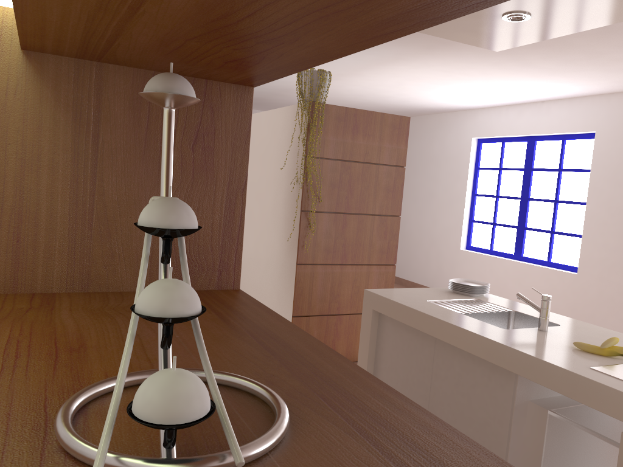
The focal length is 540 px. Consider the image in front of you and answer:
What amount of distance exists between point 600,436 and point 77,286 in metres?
2.09

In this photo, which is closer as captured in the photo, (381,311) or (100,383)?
(100,383)

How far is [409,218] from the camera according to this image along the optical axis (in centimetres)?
795

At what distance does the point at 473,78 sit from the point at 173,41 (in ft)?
16.4

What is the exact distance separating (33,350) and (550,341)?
239 centimetres

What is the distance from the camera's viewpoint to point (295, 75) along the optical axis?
5545mm

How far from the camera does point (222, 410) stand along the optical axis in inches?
11.2

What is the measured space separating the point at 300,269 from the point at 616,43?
2.65 meters

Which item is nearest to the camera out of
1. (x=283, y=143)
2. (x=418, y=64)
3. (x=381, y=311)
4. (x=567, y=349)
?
(x=567, y=349)

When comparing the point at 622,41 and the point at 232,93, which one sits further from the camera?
the point at 622,41

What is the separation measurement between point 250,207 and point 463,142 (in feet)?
11.1

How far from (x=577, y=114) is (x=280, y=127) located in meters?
3.19

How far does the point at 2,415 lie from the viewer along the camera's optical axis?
1.03ft

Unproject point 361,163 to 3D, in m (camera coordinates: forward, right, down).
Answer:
(4.17, 0.39, -0.54)

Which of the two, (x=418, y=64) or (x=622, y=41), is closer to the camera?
(x=622, y=41)

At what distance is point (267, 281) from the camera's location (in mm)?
4537

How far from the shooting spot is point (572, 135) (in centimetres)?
566

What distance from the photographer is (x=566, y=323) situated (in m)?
2.80

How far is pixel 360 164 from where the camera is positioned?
13.7 ft

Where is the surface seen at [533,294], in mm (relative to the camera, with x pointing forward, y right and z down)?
(5933, 2439, 666)

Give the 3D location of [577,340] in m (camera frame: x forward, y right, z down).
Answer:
(2.46, 1.21, 0.49)

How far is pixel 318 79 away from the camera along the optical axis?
3.86 m

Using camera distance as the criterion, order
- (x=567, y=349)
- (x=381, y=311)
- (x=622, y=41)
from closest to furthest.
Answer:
(x=567, y=349)
(x=381, y=311)
(x=622, y=41)
